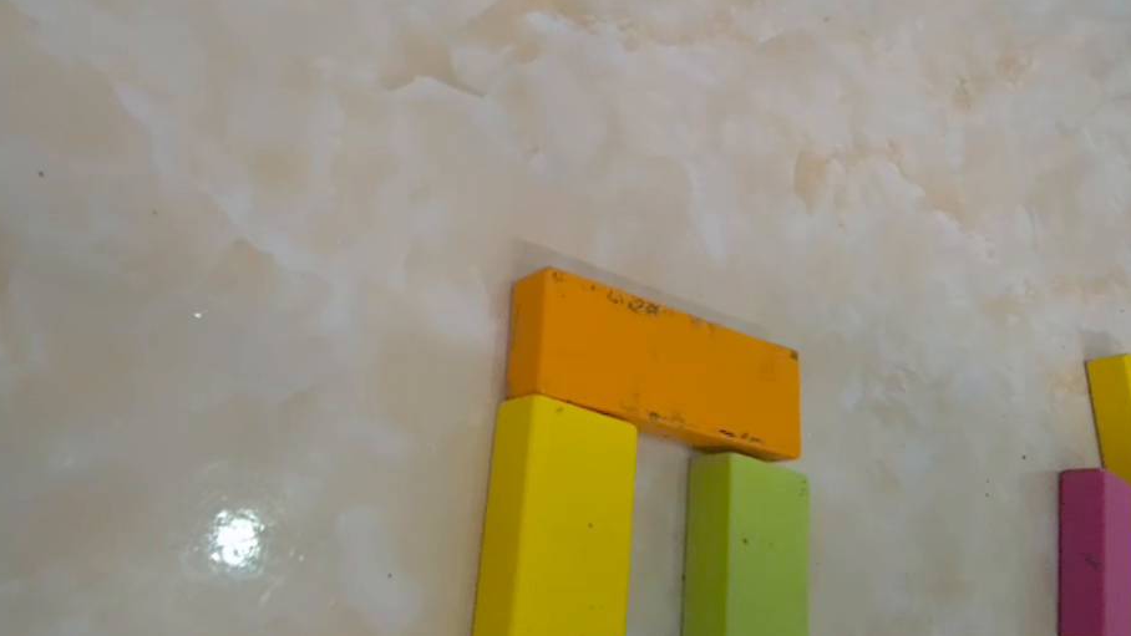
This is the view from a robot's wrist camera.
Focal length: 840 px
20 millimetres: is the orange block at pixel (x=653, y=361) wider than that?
yes
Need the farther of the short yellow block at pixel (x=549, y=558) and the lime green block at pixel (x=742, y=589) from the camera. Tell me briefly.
The lime green block lies farther out.
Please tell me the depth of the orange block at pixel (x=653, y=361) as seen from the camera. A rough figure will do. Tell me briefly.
Maybe 199 millimetres.
